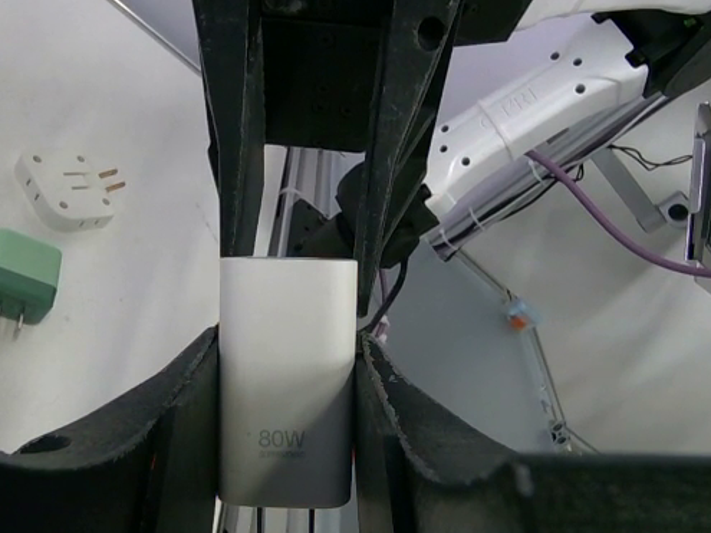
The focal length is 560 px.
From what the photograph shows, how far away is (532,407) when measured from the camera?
0.841m

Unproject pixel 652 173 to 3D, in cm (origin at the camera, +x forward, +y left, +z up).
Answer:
(80.1, -40.7, 12.8)

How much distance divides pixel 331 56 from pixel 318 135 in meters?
0.032

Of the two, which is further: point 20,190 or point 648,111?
point 648,111

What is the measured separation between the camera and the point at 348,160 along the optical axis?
83.5 centimetres

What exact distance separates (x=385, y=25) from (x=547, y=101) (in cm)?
33.4

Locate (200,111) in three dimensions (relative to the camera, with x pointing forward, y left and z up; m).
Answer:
(0.608, 0.170, 0.170)

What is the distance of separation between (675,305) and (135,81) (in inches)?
38.21

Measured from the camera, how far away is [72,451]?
67 mm

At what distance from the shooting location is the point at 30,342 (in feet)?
1.034

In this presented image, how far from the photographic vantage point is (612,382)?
45.40 inches

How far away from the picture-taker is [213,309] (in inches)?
17.61

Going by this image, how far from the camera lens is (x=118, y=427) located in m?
0.080

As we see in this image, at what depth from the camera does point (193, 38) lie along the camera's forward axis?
2.281ft

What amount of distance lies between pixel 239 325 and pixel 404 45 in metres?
0.089

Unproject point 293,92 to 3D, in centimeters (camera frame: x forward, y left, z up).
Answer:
(19.8, 2.2, 6.1)

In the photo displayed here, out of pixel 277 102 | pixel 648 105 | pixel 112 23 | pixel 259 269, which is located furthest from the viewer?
pixel 648 105

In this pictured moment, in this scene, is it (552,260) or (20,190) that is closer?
(20,190)

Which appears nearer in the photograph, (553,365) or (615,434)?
(553,365)

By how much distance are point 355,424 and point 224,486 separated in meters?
0.032

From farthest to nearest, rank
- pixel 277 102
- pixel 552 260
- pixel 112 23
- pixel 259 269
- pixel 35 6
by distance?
pixel 552 260 > pixel 112 23 > pixel 35 6 > pixel 277 102 > pixel 259 269

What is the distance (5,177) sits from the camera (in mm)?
367

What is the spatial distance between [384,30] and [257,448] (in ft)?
0.378
